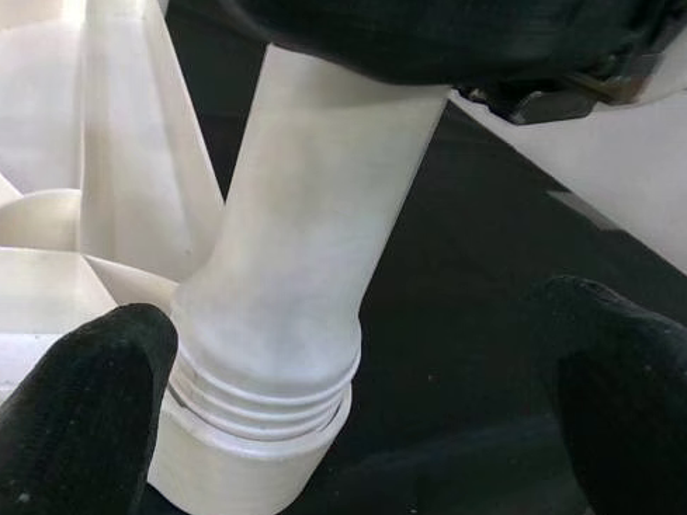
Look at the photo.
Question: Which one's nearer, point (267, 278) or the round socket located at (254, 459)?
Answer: point (267, 278)

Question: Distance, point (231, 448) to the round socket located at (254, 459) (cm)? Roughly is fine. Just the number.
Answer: 1

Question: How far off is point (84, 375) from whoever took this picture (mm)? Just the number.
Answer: 70

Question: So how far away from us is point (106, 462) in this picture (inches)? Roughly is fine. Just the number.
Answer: 3

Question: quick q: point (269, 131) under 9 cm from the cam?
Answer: no

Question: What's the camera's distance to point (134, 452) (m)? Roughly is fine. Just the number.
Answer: 0.07

